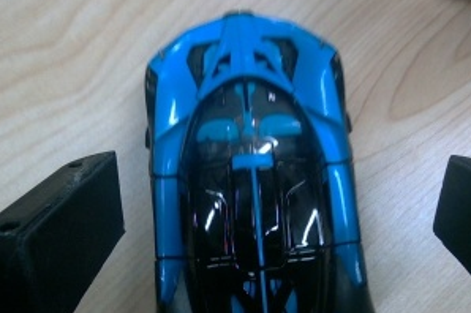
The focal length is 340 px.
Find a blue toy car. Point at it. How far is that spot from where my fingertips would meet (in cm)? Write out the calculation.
Where the fingertips would meet: at (275, 179), depth: about 11.4 cm
Blue toy car: at (261, 283), depth: about 9.2 cm
Ahead = object depth - fingertip depth = 9.2 - 11.4 = -2.2 cm
Right of the fingertips: about -0.6 cm
Down from the fingertips: about 2.7 cm
Straight-line distance = sqrt(ahead^2 + right^2 + down^2) = sqrt((-2.2)^2 + (-0.6)^2 + 2.7^2) = 3.5 cm
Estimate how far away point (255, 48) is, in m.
0.120
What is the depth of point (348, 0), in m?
0.148
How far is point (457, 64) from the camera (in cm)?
14.0
